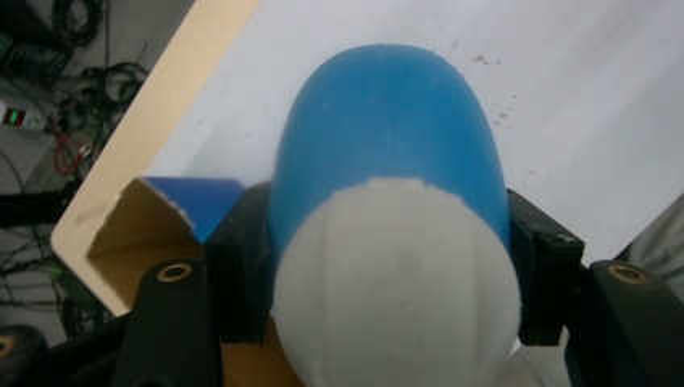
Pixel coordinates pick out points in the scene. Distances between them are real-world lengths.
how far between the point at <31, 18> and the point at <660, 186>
Roughly 177 cm in a straight line.

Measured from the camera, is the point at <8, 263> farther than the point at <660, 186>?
yes

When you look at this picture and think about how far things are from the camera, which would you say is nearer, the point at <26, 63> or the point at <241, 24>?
The point at <241, 24>.

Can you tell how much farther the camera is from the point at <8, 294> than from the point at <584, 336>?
139 cm.

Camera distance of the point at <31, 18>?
Maybe 123 cm.

